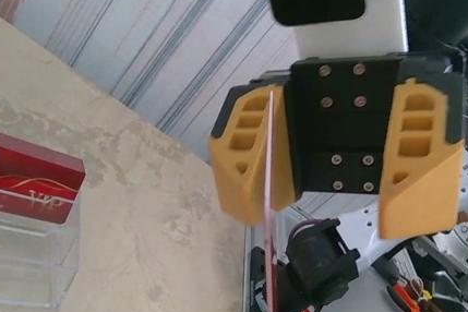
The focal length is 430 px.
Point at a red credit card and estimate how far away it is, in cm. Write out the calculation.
Position in the image: (24, 179)
Edge pixels: (12, 213), (34, 144)
Span in the image = √((34 - 12)² + (213 - 144)²) = 72 px
Physical span ≈ 6.3 cm
Depth = focal length · physical span / span in the image = 430 · 6.3 / 72 = 37.6 cm
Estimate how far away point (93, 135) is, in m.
0.57
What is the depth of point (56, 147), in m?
0.50
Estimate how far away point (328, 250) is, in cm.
50.7
